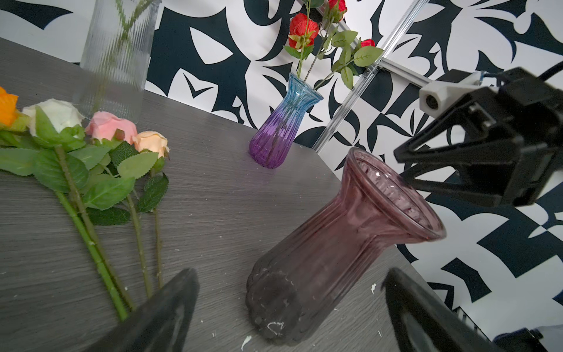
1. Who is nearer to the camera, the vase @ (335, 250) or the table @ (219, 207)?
the vase
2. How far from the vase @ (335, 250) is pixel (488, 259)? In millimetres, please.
roughly 652mm
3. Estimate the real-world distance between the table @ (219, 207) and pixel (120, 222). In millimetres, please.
roughly 136mm
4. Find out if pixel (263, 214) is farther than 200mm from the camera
yes
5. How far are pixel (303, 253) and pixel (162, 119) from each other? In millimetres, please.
roughly 417mm
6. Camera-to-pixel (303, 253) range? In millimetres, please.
roughly 196mm
